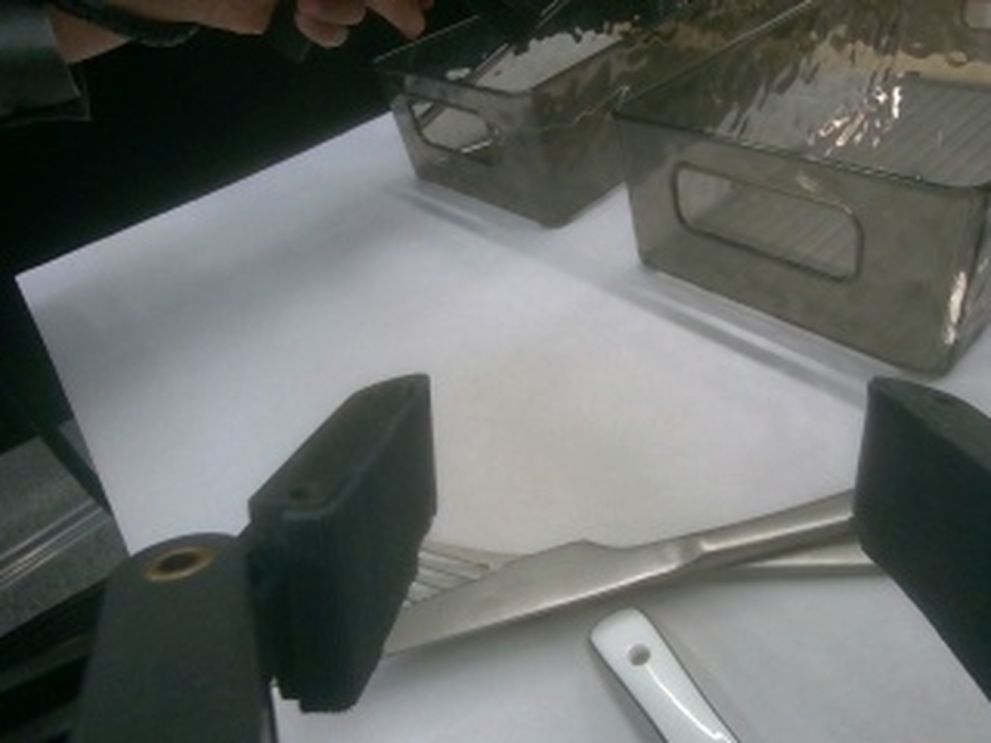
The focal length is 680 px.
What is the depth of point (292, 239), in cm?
42.8
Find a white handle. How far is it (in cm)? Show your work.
Pixel: (633, 648)
Edges: (639, 702), (684, 668)
Span in pixels = √((684 - 639)² + (702 - 668)²) = 56 px
True span ≈ 1.4 cm
Depth = focal length · true span / span in pixels = 680 · 1.4 / 56 = 17.0 cm
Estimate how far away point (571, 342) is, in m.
0.30
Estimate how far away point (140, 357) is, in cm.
35.5
